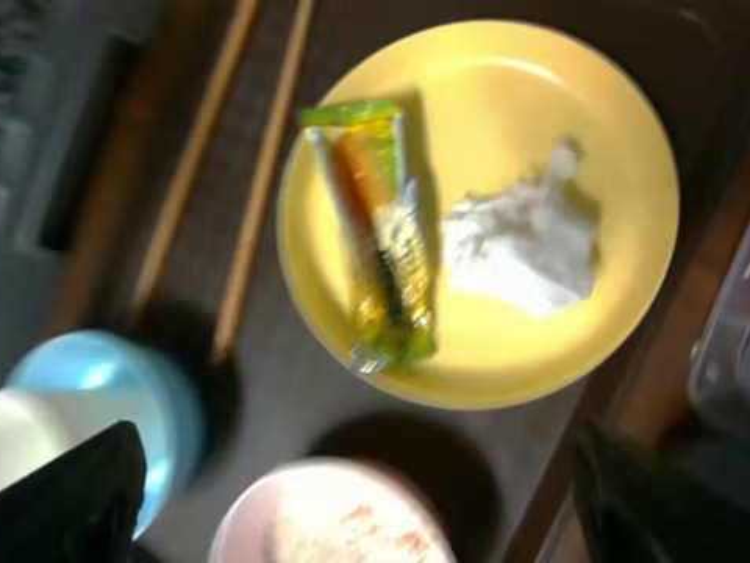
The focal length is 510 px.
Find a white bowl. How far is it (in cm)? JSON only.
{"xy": [322, 491], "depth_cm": 27.2}
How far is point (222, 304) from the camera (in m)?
0.31
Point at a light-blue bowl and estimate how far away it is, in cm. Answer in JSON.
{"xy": [86, 360], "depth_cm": 29.0}
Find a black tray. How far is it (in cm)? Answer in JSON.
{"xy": [692, 47], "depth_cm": 23.3}
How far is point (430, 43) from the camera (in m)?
0.26
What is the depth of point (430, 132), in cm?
26.9
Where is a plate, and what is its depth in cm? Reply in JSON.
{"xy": [505, 88], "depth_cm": 25.7}
